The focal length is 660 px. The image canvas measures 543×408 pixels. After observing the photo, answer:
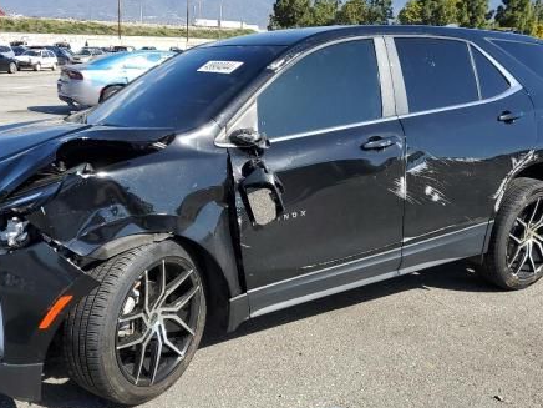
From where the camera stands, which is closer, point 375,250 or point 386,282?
point 375,250

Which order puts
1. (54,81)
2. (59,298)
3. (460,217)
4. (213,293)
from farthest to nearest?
(54,81)
(460,217)
(213,293)
(59,298)

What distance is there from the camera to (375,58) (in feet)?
13.3

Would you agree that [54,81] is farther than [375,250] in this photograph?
Yes

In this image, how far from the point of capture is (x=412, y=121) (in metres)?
4.09

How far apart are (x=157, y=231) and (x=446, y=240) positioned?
2122 mm

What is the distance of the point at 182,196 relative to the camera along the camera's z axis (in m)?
3.11

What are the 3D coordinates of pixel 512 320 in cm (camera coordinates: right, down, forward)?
(156, 75, 441)

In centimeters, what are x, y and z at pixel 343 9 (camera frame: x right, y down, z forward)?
(845, -2308, 8006)

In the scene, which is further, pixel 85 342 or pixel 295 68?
pixel 295 68

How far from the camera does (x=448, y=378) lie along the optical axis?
141 inches

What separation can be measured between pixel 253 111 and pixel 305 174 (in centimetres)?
43

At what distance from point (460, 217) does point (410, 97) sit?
86 cm

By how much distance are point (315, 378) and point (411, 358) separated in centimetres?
63

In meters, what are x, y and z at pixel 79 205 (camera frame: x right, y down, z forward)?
(-0.82, 0.00, 2.80)

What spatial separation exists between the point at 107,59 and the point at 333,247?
1243 centimetres

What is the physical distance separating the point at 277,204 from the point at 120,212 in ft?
2.83

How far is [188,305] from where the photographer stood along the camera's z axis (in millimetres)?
3278

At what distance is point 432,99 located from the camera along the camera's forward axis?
4.27 metres

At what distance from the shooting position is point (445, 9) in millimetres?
67612

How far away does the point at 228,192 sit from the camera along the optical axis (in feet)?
10.7

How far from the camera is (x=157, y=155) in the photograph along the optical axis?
10.3ft

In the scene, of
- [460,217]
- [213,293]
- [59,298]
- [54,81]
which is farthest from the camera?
[54,81]
